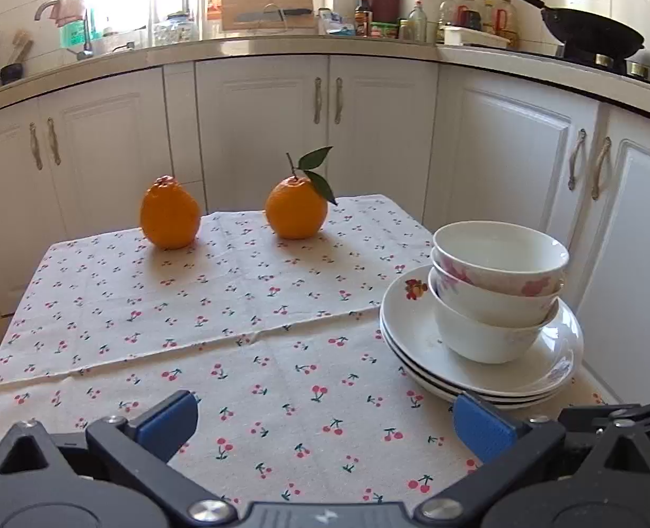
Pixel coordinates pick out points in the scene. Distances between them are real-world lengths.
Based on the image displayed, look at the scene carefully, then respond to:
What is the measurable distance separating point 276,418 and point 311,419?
26mm

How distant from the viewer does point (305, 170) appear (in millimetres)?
486

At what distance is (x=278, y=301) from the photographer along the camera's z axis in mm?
400

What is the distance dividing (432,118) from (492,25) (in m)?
0.571

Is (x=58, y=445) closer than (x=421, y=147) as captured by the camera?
Yes

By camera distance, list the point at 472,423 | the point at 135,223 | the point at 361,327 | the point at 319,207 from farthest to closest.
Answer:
the point at 135,223
the point at 319,207
the point at 361,327
the point at 472,423

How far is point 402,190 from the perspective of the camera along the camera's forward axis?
52.73 inches

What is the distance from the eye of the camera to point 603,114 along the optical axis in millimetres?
626

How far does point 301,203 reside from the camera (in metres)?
0.488

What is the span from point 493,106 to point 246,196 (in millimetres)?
764

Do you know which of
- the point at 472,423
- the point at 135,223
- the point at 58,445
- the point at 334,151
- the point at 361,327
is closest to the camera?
the point at 58,445

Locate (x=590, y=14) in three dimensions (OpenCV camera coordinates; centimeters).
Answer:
(65.6, -64.8, 67.2)

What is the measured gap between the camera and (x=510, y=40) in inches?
50.50

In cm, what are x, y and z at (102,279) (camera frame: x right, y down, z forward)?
(-27.1, 1.3, 42.9)

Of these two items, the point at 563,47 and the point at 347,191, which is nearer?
the point at 563,47

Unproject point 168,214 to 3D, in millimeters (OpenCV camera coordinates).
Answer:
(-192, -63, 459)

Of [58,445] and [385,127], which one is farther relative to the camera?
[385,127]

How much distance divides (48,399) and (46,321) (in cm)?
12.6

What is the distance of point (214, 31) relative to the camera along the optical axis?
1.260 meters

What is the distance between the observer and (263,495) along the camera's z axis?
0.216m

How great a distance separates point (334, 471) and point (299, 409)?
0.196 feet

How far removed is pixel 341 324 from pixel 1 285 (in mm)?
1260

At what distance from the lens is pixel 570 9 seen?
27.80 inches
